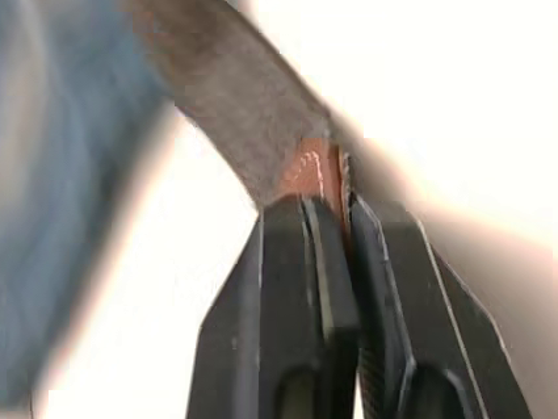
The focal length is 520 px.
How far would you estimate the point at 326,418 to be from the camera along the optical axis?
6.3 cm

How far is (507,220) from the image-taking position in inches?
3.28

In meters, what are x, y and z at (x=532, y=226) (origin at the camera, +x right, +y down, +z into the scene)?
(0.040, 0.003, 0.080)

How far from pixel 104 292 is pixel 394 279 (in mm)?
179

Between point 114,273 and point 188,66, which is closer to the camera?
point 188,66

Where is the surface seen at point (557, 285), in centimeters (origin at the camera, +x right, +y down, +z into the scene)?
(4.2, 1.2, 7.7)

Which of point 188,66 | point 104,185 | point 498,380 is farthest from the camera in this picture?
point 104,185

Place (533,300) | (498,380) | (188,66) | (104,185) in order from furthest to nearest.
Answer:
(104,185) > (188,66) > (533,300) > (498,380)

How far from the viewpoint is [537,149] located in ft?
0.267

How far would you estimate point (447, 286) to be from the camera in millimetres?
65

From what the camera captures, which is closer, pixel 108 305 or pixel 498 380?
pixel 498 380

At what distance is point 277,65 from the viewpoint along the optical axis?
125mm

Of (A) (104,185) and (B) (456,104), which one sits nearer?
(B) (456,104)

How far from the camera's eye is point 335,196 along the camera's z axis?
0.090m

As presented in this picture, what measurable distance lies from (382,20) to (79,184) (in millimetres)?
146

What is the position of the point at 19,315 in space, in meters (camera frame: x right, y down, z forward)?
(-0.125, 0.051, 0.254)

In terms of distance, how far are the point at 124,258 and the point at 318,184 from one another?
0.127 m

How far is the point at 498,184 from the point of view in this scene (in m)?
0.085

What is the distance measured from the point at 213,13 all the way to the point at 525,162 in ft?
0.308

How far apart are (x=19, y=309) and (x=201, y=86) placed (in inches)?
6.85

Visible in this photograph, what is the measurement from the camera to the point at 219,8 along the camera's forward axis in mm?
141

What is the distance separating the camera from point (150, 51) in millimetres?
151

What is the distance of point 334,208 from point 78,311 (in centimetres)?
17.2
